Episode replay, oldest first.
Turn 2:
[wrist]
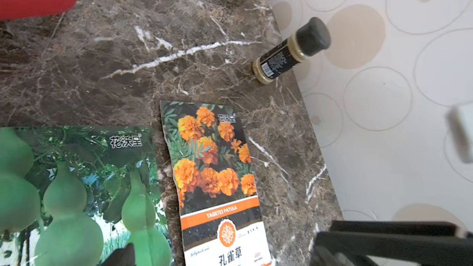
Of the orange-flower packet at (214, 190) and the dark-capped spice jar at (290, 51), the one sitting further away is the dark-capped spice jar.
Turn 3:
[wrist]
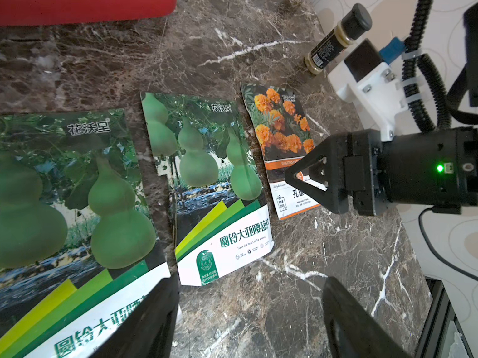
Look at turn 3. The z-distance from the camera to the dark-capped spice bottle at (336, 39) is 333 mm.
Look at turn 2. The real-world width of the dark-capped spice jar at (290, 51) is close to 35 mm.
